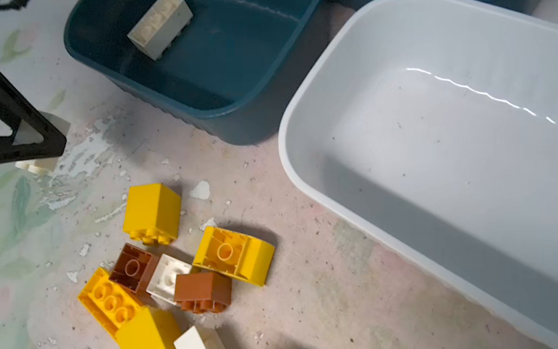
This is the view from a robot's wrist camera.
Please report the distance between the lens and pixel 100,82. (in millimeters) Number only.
447
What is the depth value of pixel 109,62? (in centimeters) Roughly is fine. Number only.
42
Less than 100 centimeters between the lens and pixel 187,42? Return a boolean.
true
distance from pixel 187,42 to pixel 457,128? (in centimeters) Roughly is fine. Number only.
29
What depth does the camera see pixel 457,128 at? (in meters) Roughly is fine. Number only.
0.28
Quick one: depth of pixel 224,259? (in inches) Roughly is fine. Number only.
11
